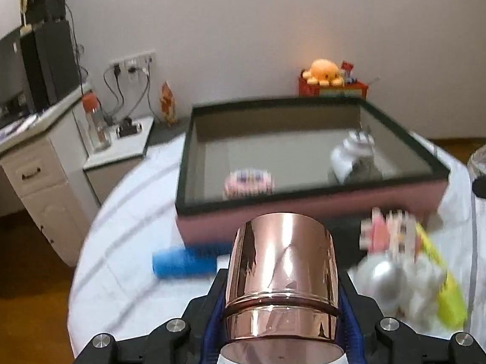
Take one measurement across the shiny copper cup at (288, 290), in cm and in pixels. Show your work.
Real span ≈ 3.8 cm
Endpoints: (225, 295), (338, 287)
Apparent span = √((338 - 225)² + (295 - 287)²) = 113 px
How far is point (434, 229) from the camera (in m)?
0.25
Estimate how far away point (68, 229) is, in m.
0.85
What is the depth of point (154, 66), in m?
1.02
